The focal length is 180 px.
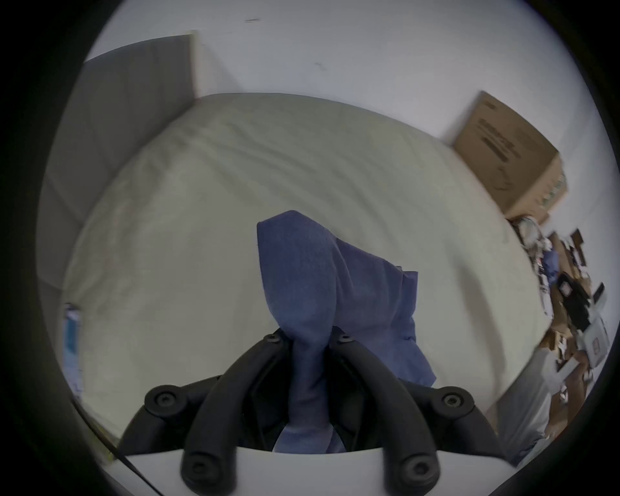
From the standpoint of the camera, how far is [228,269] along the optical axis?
22.4 centimetres

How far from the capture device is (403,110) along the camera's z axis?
724 mm

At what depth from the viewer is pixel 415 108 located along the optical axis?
2.300ft

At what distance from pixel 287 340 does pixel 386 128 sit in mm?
843

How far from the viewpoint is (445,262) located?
11.76 inches

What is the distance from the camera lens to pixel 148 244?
0.215m

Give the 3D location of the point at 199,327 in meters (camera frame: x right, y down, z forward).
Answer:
(-0.133, 0.095, 0.181)

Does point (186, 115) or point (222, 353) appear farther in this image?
point (186, 115)

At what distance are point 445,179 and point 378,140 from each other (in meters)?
0.270

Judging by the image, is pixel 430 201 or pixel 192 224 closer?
pixel 192 224

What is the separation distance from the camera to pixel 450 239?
1.105ft

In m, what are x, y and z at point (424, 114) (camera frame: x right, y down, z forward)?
(0.648, -0.761, 0.720)

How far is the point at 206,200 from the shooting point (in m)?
0.273

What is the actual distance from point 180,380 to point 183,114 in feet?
2.767

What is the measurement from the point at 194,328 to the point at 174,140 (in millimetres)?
508

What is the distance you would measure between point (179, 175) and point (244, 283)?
27.8 cm

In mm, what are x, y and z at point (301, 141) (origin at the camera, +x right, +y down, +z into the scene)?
(-24, -271, 412)

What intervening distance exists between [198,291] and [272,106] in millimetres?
685

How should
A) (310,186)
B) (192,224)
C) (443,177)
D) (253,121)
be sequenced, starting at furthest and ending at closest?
(443,177) > (253,121) > (310,186) > (192,224)

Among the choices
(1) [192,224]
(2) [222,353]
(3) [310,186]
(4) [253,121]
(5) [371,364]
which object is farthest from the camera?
(4) [253,121]

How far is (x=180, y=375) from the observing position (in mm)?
145

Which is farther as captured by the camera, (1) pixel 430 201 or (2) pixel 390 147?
(2) pixel 390 147

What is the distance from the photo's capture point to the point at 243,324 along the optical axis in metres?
0.195
